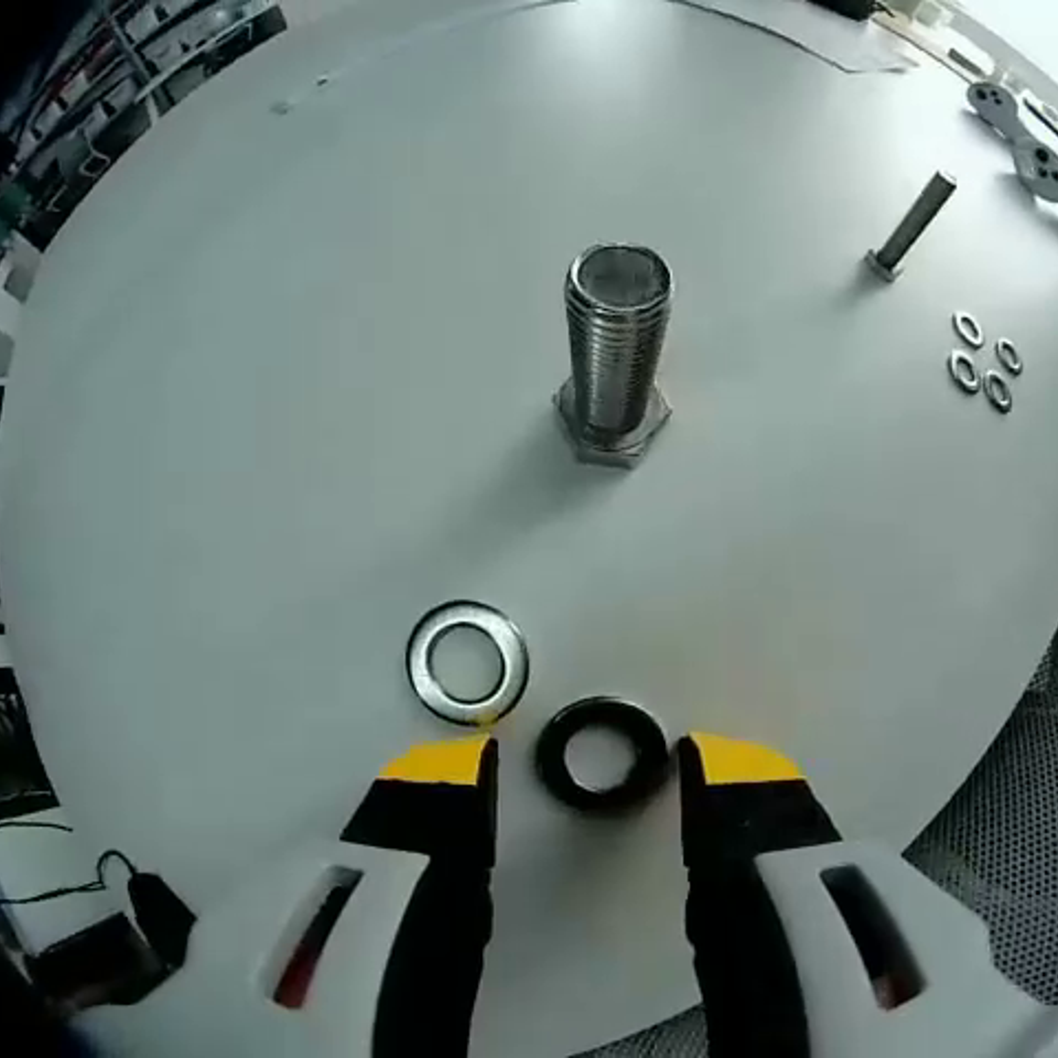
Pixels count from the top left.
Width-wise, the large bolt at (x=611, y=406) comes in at 1.8 cm.
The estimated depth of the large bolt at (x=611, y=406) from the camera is 10.9 cm.
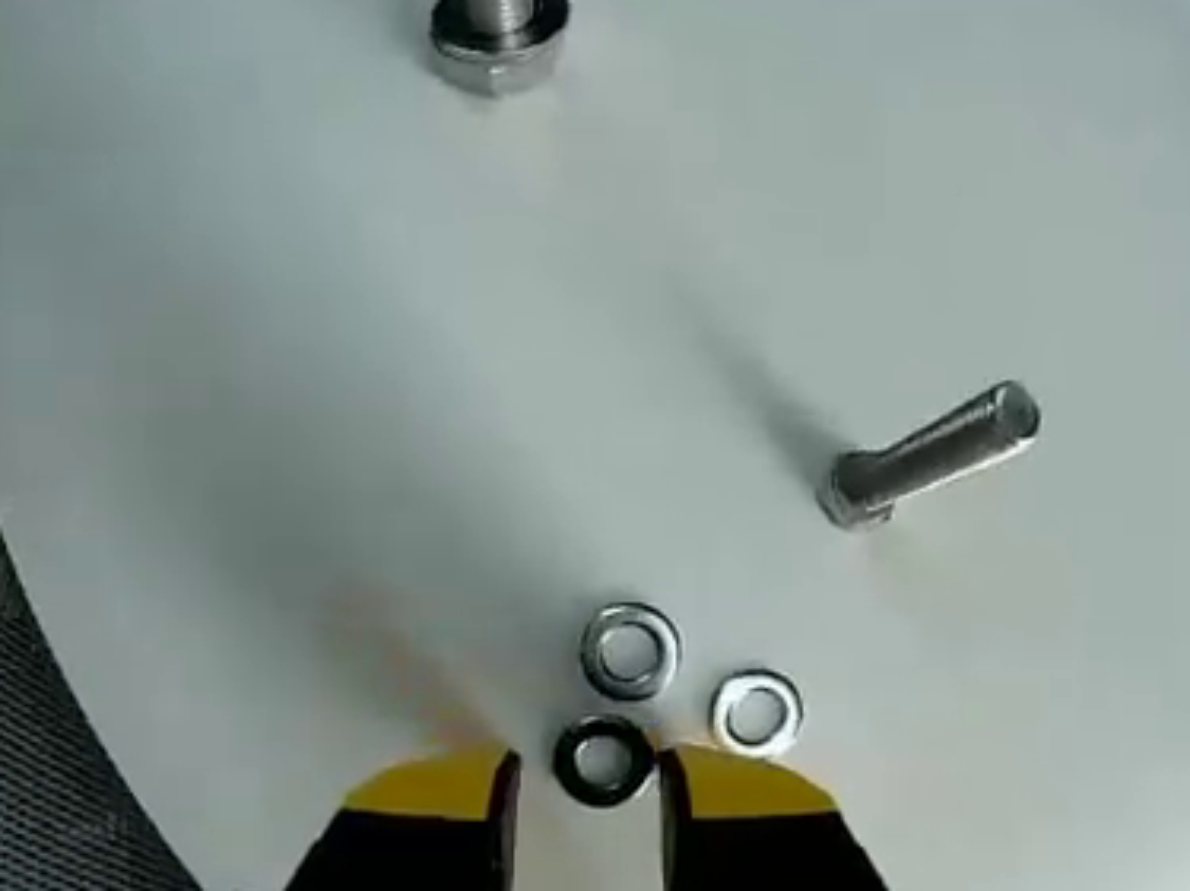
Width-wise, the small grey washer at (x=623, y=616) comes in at 1.9 cm.
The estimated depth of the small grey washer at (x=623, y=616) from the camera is 12.9 cm.
